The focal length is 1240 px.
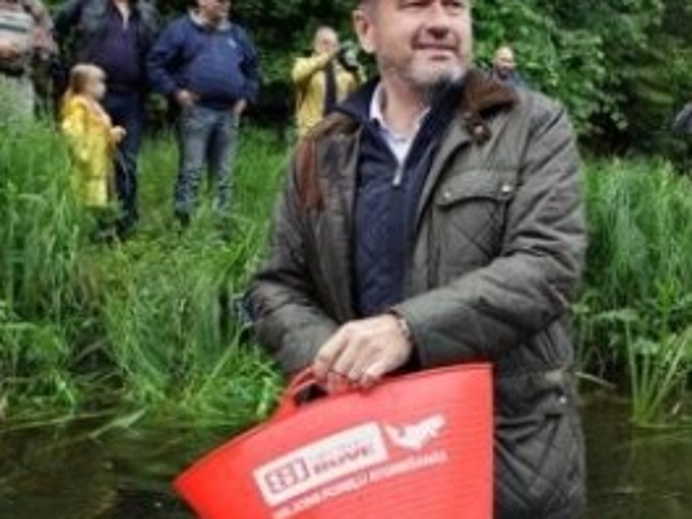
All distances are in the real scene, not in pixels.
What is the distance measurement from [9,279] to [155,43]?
106 inches

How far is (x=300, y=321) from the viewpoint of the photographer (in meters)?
2.67

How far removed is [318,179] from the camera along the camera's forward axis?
8.86 ft

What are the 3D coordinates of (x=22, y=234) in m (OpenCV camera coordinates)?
(-1.55, -0.12, 6.11)

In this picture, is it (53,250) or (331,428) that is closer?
(331,428)

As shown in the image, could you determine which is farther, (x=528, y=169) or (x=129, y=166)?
(x=129, y=166)

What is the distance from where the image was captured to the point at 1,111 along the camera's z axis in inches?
273

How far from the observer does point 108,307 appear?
247 inches

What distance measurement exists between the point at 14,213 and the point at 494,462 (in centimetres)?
413

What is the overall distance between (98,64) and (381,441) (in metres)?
6.16

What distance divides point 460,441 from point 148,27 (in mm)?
6431

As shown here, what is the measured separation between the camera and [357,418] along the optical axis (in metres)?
2.25

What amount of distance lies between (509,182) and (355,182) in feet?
1.15

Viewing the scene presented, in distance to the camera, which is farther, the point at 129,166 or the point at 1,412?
the point at 129,166

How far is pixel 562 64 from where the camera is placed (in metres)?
12.8

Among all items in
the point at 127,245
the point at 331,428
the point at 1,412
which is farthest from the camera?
the point at 127,245

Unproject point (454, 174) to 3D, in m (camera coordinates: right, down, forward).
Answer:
(0.22, -0.17, 2.51)

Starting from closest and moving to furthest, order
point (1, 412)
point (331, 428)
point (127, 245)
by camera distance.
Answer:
point (331, 428)
point (1, 412)
point (127, 245)

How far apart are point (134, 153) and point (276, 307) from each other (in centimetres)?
559

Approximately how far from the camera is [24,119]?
680 centimetres

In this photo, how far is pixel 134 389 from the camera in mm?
6062

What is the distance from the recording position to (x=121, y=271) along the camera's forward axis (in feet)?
21.3

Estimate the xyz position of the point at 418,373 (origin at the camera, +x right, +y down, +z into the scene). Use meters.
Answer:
(0.13, 0.21, 2.28)
